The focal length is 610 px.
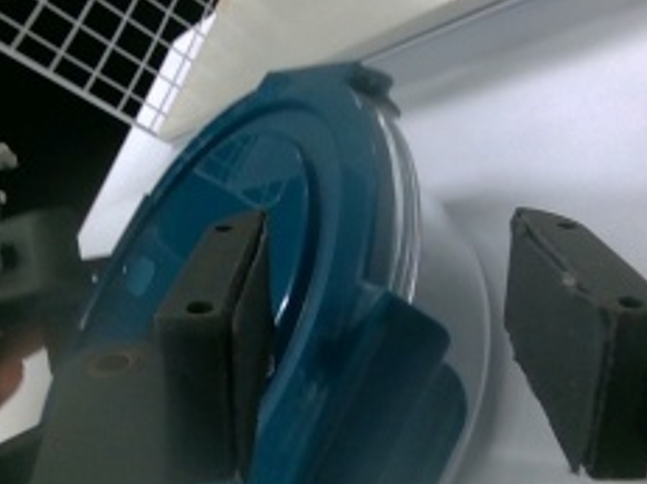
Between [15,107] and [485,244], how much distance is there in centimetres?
132.3

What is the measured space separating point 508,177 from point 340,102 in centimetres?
7.0

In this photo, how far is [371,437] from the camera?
0.292 ft

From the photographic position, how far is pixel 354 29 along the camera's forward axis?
0.28 meters

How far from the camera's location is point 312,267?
0.370ft

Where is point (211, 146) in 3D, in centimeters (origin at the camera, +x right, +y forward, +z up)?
(-3.6, 19.8, 3.1)

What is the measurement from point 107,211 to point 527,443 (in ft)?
1.45

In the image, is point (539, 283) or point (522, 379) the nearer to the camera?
point (539, 283)

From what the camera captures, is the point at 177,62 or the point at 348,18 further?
the point at 177,62

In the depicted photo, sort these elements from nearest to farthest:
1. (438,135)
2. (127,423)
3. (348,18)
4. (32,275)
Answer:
(127,423)
(32,275)
(438,135)
(348,18)

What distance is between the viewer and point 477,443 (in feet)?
0.52

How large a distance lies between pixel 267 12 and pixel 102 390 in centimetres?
37.3

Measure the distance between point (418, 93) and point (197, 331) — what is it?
19.7 cm

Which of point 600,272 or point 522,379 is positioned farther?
point 522,379

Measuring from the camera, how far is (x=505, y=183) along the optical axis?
18.8 cm

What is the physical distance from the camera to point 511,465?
5.79 inches

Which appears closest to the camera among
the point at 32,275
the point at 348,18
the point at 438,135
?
the point at 32,275

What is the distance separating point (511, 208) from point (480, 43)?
0.268ft

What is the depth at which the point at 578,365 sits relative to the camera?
0.07m

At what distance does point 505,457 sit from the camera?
0.490 feet

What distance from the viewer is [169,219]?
202mm

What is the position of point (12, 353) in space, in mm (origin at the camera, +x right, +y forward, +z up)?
(-131, 260, -47)

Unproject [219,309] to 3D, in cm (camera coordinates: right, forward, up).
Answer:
(-1.2, 7.0, -0.8)
